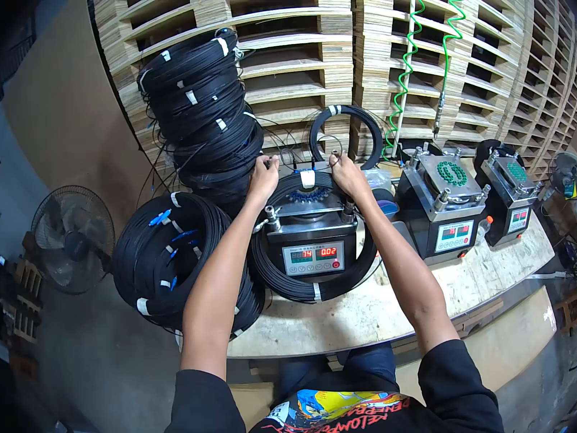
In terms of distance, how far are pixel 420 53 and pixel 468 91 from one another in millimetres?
322

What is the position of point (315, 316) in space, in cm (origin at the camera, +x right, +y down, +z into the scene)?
(7.6, 29.0, 59.2)

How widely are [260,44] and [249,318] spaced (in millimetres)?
907

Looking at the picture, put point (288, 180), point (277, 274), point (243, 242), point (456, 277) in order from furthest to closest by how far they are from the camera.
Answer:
1. point (456, 277)
2. point (277, 274)
3. point (288, 180)
4. point (243, 242)

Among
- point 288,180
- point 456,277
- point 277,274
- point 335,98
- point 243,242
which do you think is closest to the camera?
point 243,242

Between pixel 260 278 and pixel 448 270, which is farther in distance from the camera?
pixel 448 270

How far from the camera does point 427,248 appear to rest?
21.43 inches

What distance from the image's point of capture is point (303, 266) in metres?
0.556

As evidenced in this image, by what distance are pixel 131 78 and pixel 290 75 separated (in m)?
0.741

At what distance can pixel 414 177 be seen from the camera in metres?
0.586

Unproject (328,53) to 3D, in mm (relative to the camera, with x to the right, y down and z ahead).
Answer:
(143, -627, 672)

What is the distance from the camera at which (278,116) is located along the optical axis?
91.0cm

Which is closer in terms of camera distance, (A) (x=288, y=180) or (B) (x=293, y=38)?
(A) (x=288, y=180)

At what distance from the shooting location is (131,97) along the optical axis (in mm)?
704

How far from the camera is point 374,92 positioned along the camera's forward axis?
0.785 meters

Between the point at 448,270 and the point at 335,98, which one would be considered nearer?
the point at 448,270

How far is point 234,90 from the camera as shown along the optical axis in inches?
23.50

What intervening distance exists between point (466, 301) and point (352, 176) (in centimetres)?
60.1

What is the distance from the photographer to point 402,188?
0.702 meters

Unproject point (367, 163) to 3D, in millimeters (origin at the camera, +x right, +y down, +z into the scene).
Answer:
(330, -224, 873)

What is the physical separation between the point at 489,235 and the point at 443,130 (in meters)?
0.615

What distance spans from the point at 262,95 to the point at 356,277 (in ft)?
2.498

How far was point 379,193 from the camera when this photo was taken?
712 millimetres
